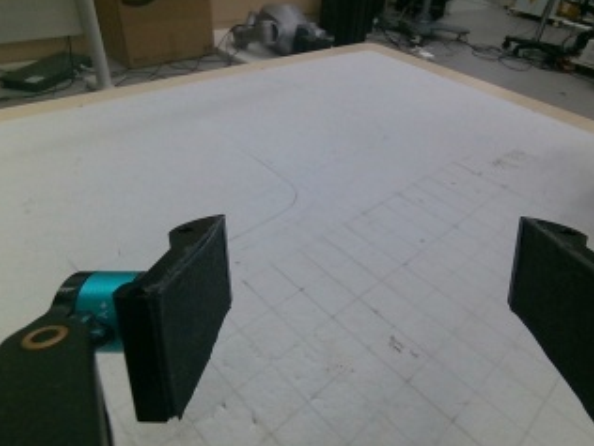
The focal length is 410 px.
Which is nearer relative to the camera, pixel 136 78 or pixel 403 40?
pixel 136 78

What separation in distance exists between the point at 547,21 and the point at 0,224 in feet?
14.73

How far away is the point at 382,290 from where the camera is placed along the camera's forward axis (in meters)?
0.22

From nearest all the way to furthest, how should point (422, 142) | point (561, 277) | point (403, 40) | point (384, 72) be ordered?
point (561, 277)
point (422, 142)
point (384, 72)
point (403, 40)

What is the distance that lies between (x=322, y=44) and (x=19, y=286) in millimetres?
2401

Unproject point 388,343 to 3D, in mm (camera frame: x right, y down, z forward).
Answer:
(45, 59, 196)

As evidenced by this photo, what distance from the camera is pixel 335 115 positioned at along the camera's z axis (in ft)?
1.31

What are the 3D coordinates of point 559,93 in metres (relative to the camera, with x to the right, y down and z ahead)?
(1.710, -0.848, 2.510)

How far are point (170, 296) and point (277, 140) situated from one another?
29.2 cm

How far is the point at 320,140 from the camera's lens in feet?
1.18

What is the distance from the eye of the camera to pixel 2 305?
205 mm

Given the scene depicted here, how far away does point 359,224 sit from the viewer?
26.8 cm

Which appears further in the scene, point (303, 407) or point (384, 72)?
point (384, 72)

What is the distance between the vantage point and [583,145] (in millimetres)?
388

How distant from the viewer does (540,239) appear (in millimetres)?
88

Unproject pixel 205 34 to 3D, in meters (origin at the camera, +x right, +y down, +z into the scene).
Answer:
(-0.524, -1.093, 2.413)

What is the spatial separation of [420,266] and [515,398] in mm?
87

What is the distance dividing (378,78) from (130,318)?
1.602ft

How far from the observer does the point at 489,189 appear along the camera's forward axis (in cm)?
31.3

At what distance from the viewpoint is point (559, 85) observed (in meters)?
2.65

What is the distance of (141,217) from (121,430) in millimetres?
133

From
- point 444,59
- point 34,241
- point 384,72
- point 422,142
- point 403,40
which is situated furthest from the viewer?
point 403,40

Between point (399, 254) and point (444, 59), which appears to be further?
point (444, 59)
